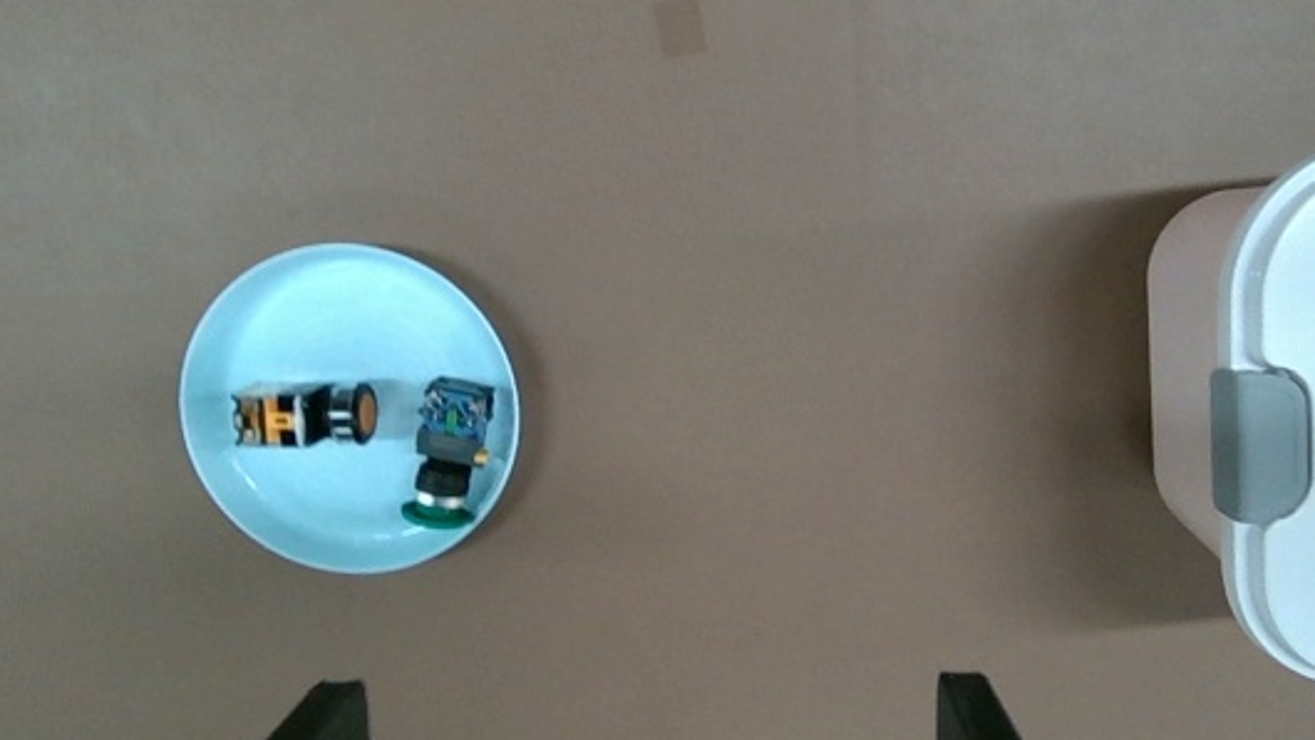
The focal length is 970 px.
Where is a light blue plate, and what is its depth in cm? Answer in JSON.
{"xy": [323, 314], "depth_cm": 53.3}
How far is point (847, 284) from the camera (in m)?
0.54
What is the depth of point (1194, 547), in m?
0.56
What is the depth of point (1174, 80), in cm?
52.0
